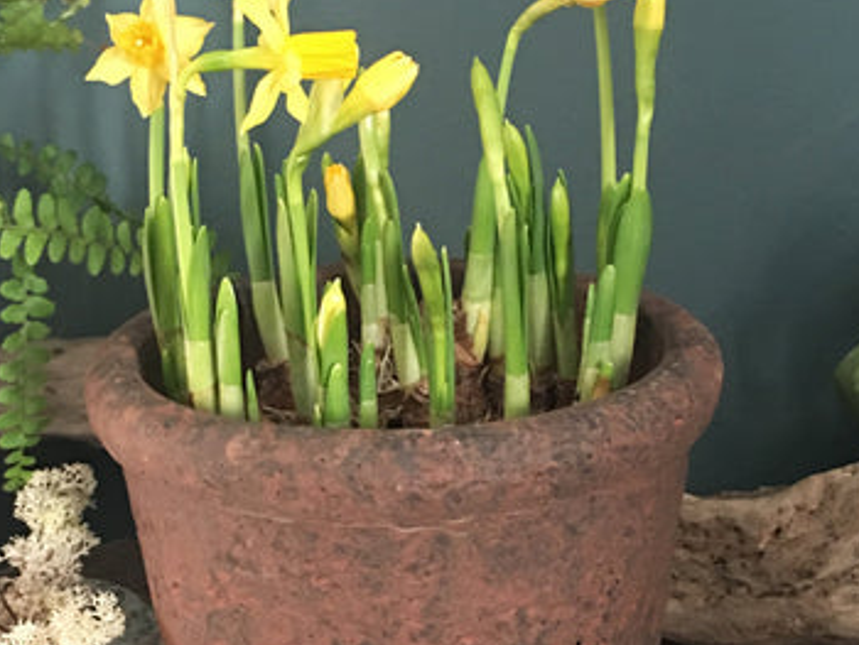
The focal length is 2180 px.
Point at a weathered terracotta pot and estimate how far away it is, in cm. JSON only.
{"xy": [416, 624], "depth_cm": 63.7}
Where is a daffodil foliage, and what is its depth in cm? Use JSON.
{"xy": [364, 187], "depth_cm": 70.8}
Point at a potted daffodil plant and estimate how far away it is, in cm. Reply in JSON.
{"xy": [403, 437], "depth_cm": 61.7}
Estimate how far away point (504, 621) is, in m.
0.640
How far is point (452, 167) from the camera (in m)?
0.877
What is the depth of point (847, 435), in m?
0.905
